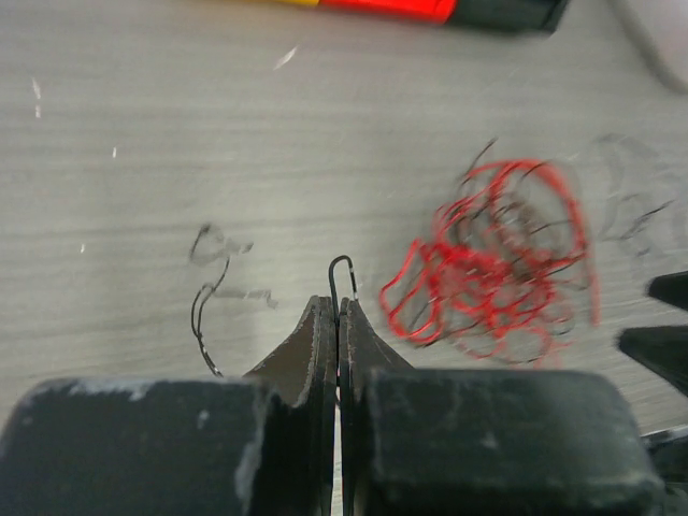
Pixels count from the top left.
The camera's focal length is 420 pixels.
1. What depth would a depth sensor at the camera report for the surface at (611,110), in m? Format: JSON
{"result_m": 0.466}
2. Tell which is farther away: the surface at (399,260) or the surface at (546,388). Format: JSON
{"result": "surface at (399,260)"}
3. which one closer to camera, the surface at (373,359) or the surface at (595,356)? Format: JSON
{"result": "surface at (373,359)"}
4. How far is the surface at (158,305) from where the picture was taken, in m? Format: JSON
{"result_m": 0.296}
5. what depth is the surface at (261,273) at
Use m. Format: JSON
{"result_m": 0.322}
